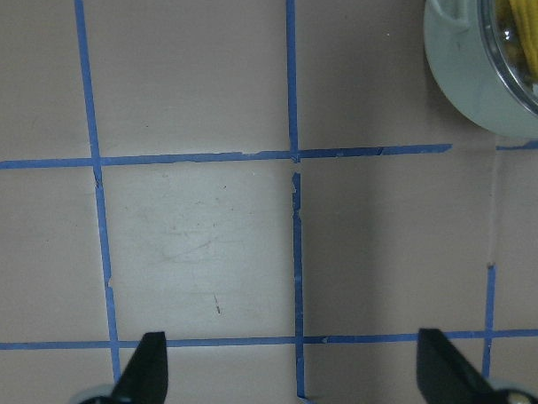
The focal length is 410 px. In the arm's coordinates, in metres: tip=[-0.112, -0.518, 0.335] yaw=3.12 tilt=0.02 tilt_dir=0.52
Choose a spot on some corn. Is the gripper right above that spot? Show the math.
Corn: at (525, 9)
Where the gripper would land: (272, 205)
Error right in the picture: about 0.237 m
Error up in the picture: about 0.194 m
Picture right, in the arm's axes = (cos(yaw), sin(yaw)) = (cos(3.12), sin(3.12)) = (-1.000, 0.022)
Picture up, in the arm's axes = (-sin(yaw), cos(yaw)) = (-0.022, -1.000)
Move = error right * picture right + error up * picture up = 0.237 * (-1.000, 0.022) + 0.194 * (-0.022, -1.000) = (-0.241, -0.189) m
Goal = tip + move = (-0.112, -0.518) + (-0.241, -0.189) = (-0.353, -0.707) m
Length of the move = sqrt((-0.241)^2 + (-0.189)^2) = 0.306 m
Lined up (within 0.02 m)? 0.306 >= 0.02, so no
